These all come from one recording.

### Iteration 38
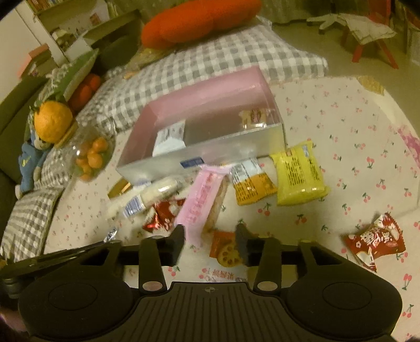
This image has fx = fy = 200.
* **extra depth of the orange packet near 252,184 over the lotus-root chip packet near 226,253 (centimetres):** 3.4

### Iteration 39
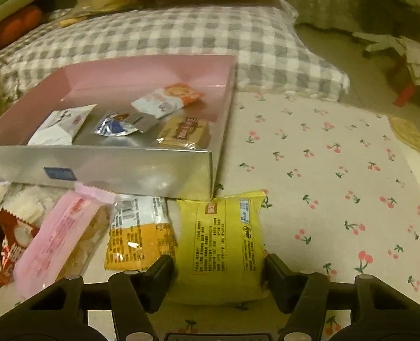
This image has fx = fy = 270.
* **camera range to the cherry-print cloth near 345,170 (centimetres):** 22.2
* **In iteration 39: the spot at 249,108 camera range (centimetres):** 29.4
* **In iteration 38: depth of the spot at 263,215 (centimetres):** 21.4
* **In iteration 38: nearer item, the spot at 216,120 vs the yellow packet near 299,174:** yellow packet near 299,174
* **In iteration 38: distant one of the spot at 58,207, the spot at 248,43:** spot at 58,207
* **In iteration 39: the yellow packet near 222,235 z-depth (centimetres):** 13.9
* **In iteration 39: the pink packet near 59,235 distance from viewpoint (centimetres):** 15.7
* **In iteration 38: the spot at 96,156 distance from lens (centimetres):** 39.7
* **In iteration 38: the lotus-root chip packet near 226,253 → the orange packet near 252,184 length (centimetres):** 8.5
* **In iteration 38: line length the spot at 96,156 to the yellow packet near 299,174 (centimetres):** 41.5
